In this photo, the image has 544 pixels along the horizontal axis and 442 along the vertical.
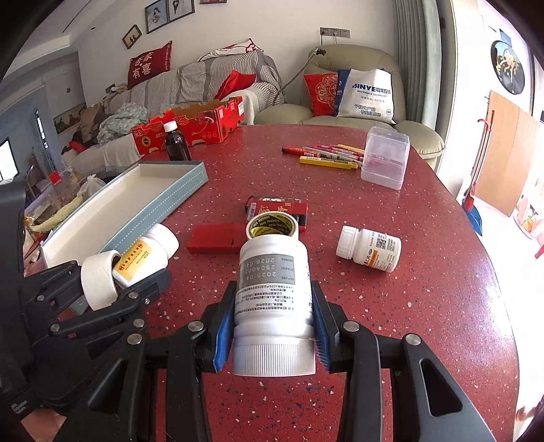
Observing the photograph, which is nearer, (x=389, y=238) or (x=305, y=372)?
(x=305, y=372)

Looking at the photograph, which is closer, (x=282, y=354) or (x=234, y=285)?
(x=282, y=354)

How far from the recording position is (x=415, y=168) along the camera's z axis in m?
0.333

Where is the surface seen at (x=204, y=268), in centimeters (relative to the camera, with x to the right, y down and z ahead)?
(-6.9, 3.6, 19.8)

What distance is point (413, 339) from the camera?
6.2cm

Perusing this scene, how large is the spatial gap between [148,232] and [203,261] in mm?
68

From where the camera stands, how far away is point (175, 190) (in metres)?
0.267

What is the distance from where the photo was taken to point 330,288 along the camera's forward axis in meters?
0.173

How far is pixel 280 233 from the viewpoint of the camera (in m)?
0.214

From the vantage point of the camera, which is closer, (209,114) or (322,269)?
(322,269)

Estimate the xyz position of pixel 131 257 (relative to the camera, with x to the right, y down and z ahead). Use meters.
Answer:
(-0.109, 0.019, 0.132)

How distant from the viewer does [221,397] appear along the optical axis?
0.110 metres

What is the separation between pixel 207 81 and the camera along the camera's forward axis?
136.3 centimetres

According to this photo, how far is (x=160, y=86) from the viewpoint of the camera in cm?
144.3

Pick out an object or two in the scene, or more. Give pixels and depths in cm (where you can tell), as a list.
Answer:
- flat red box [218, 238]: 21.4 cm
- brown glass bottle [176, 143]
- clear plastic box [386, 158]
- red carton [194, 128]: 45.7 cm
- grey label [274, 278]: 9.2 cm

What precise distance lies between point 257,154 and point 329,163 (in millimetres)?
146

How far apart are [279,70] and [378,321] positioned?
1988mm

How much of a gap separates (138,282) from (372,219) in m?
0.246
